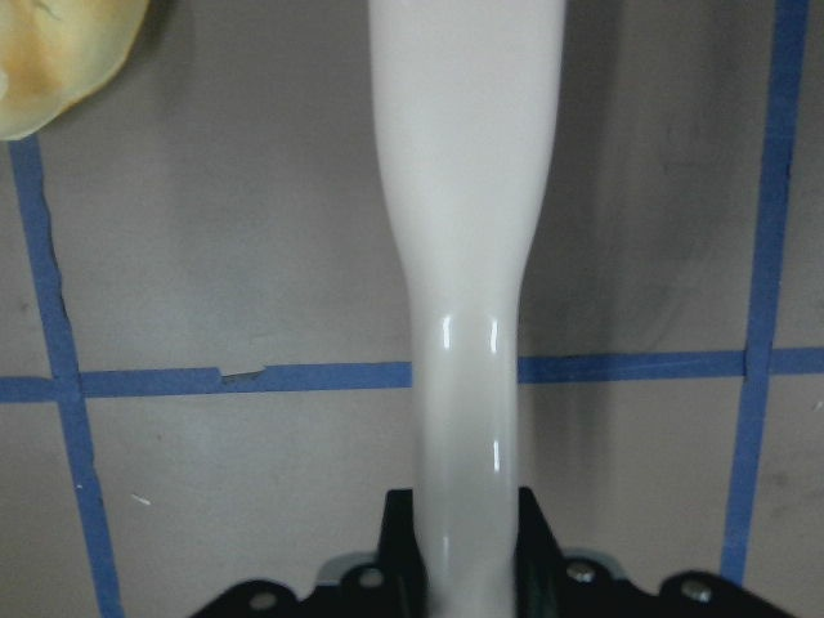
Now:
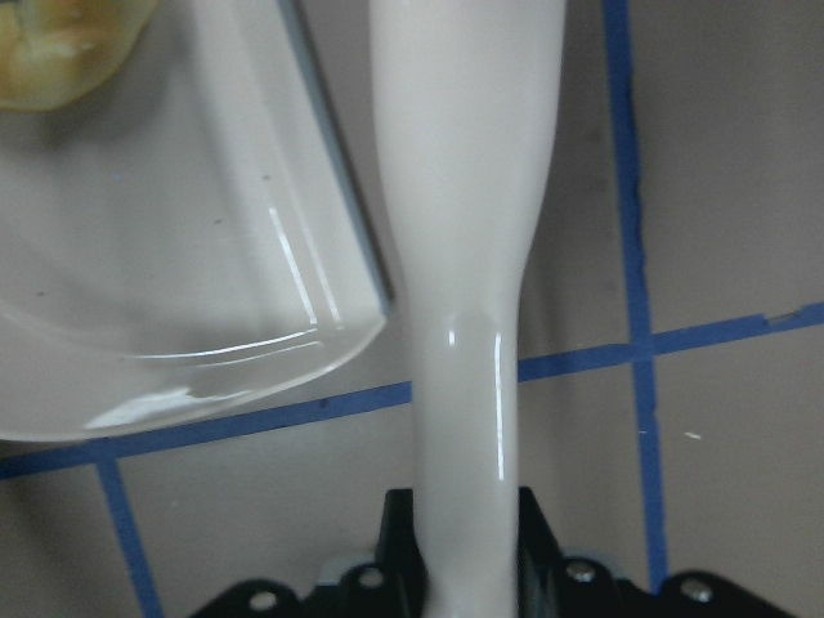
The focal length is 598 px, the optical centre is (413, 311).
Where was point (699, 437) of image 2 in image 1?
[150, 502]
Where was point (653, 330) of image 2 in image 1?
[80, 367]
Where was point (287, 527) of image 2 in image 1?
out of view
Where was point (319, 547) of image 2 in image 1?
out of view
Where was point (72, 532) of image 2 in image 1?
out of view
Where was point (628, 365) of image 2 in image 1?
[54, 404]
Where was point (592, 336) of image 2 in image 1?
[6, 363]
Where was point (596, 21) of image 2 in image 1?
out of view
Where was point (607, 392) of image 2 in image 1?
[30, 431]
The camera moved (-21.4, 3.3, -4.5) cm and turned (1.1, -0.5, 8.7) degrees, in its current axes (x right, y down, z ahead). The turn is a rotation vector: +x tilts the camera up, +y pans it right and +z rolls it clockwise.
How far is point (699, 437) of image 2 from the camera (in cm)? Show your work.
In image 1: (150, 502)
Lens distortion: small
Corrected for the turn = (150, 502) rotated by (-1.1, 0.5, -8.7) degrees = (187, 551)
Parallax in x = 187 - 699 = -512 px
Pixels from centre = 187 - 413 = -226 px
Depth = (focal length * move right - pixels from centre * move ahead) / parallax = (598 * (-21.4) - (-226) * (-4.5)) / (-512) = (-12797.2 - 1017) / (-512) = -13814.2 / (-512) = 27.0 cm
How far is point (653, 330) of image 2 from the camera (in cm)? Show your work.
In image 1: (80, 367)
Lens distortion: small
Corrected for the turn = (80, 367) rotated by (-1.1, 0.5, -8.7) degrees = (99, 428)
Parallax in x = 99 - 653 = -554 px
Pixels from centre = 99 - 413 = -314 px
Depth = (focal length * move right - pixels from centre * move ahead) / parallax = (598 * (-21.4) - (-314) * (-4.5)) / (-554) = (-12797.2 - 1413) / (-554) = -14210.2 / (-554) = 25.7 cm
